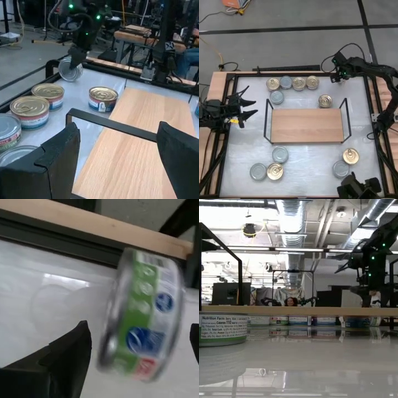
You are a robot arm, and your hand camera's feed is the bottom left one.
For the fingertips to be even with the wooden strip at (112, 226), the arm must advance 7.3 centimeters.
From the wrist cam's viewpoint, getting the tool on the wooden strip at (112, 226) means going up.
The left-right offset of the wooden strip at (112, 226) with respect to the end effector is 2.2 centimeters left.
